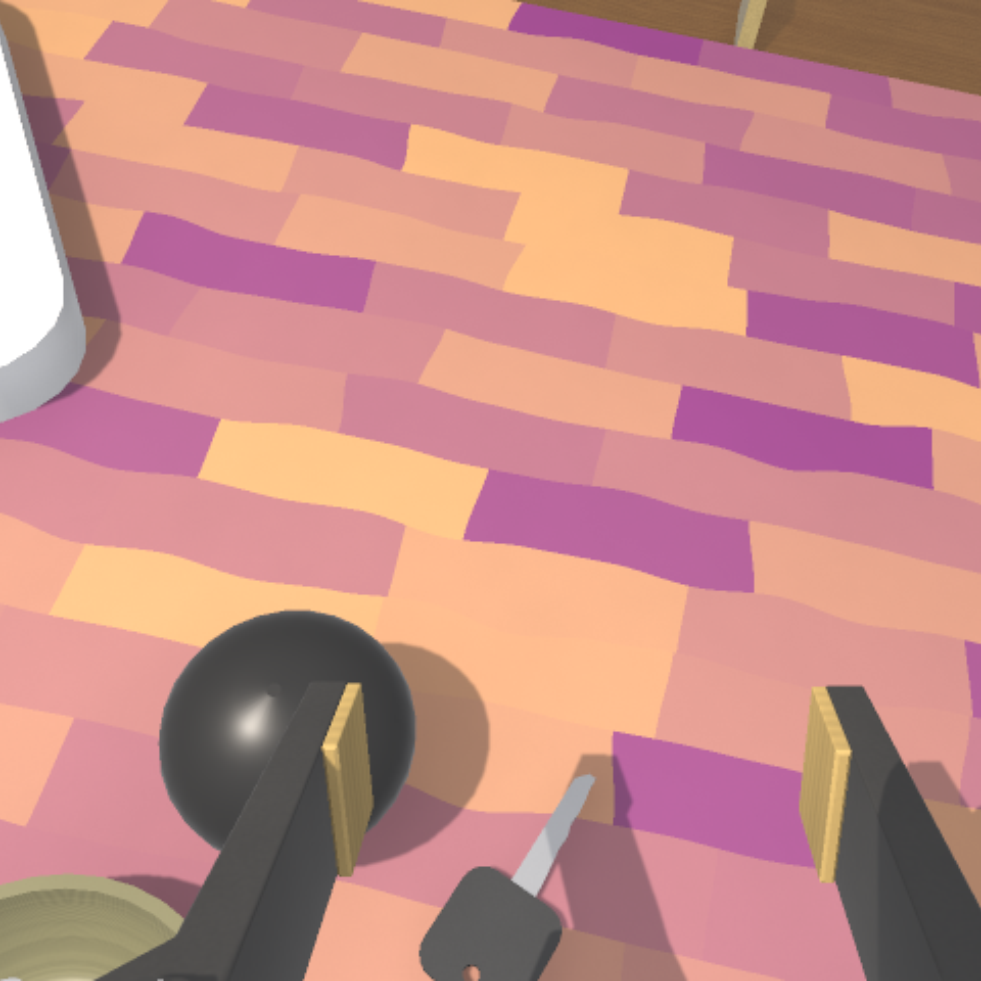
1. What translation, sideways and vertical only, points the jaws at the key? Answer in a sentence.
For a straight-on approach to the key, shift the end effector 1.9 centimetres left and 8.4 centimetres down.
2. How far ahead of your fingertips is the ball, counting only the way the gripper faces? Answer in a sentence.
Depth-wise, along the approach, the ball lies in front of the fingers by 3.7 centimetres.
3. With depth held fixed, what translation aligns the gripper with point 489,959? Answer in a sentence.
The planar move that aligns the end effector with point 489,959 is 2.1 centimetres left and 9.0 centimetres down.
